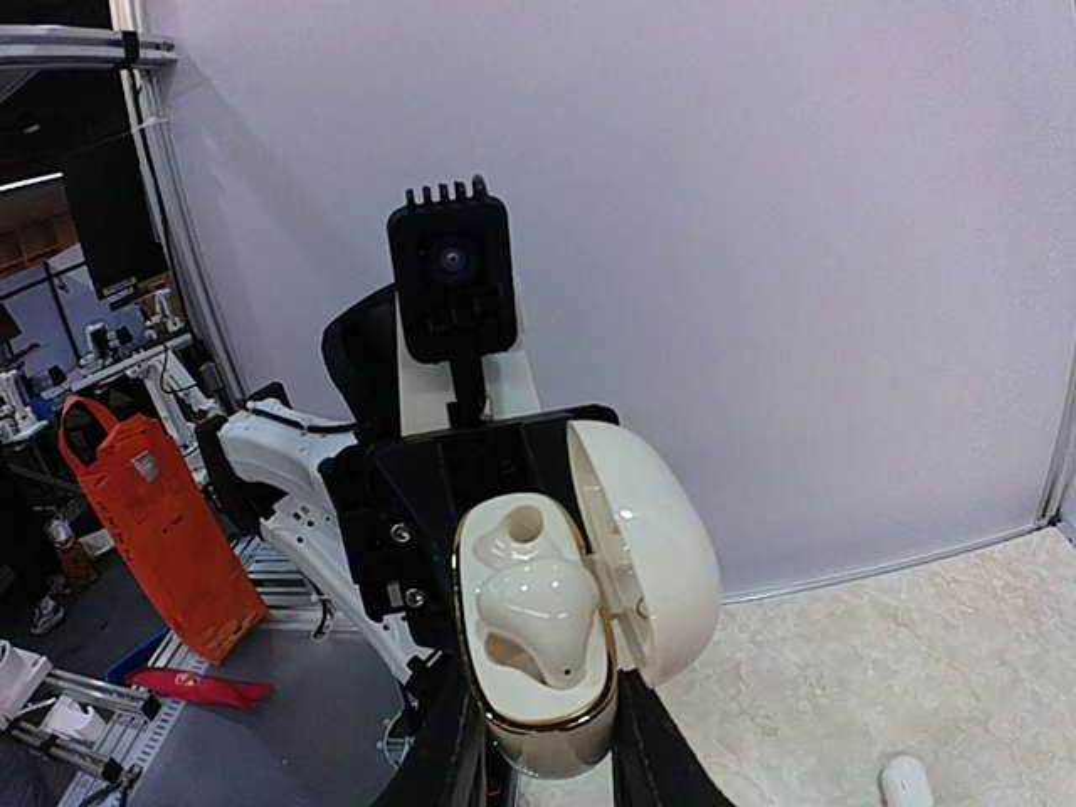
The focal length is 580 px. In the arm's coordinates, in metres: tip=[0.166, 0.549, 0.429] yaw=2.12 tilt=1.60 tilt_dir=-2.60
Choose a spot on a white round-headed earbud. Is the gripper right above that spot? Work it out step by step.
White round-headed earbud: pixel (540, 604)
Spot straight below the gripper: (547, 697)
Offset right in the image ~ 0.005 m
Offset up in the image ~ -0.005 m (measured in the arm's xy plane; from this camera angle, the point appears above the landing spot)
Image right, in the arm's axes = (cos(yaw), sin(yaw)) = (cos(2.12), sin(2.12)) = (-0.522, 0.853)
Image up, in the arm's axes = (-sin(yaw), cos(yaw)) = (-0.853, -0.522)
Move = offset right * image right + offset up * image up = 0.005 * (-0.522, 0.853) + (-0.005) * (-0.853, -0.522) = (0.002, 0.007) m
Target = tip + move = (0.166, 0.549) + (0.002, 0.007) = (0.168, 0.556) m
Distance to move = sqrt(0.002**2 + 0.007**2) = 0.007 m
Lined up (within 0.02 m)? 0.007 < 0.02, so yes
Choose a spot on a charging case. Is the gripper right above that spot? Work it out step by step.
Charging case: pixel (641, 542)
Spot straight below the gripper: (547, 697)
Offset right in the image ~ 0.020 m
Offset up in the image ~ 0.000 m
Image right, in the arm's axes = (cos(yaw), sin(yaw)) = (cos(2.12), sin(2.12)) = (-0.522, 0.853)
Image up, in the arm's axes = (-sin(yaw), cos(yaw)) = (-0.853, -0.522)
Move = offset right * image right + offset up * image up = 0.020 * (-0.522, 0.853) + 0.000 * (-0.853, -0.522) = (-0.010, 0.017) m
Target = tip + move = (0.166, 0.549) + (-0.010, 0.017) = (0.156, 0.566) m
Distance to move = sqrt((-0.010)**2 + 0.017**2) = 0.01972 m
Lined up (within 0.02 m)? 0.01972 < 0.02, so yes
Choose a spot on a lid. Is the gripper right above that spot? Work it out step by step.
Lid: pixel (659, 579)
Spot straight below the gripper: (547, 697)
Offset right in the image ~ 0.022 m
Offset up in the image ~ -0.005 m (measured in the arm's xy plane; from this camera angle, the point appears above the landing spot)
Image right, in the arm's axes = (cos(yaw), sin(yaw)) = (cos(2.12), sin(2.12)) = (-0.522, 0.853)
Image up, in the arm's axes = (-sin(yaw), cos(yaw)) = (-0.853, -0.522)
Move = offset right * image right + offset up * image up = 0.022 * (-0.522, 0.853) + (-0.005) * (-0.853, -0.522) = (-0.007, 0.021) m
Target = tip + move = (0.166, 0.549) + (-0.007, 0.021) = (0.159, 0.570) m
Distance to move = sqrt((-0.007)**2 + 0.021**2) = 0.022 m
Lined up (within 0.02 m)? 0.022 >= 0.02, so no
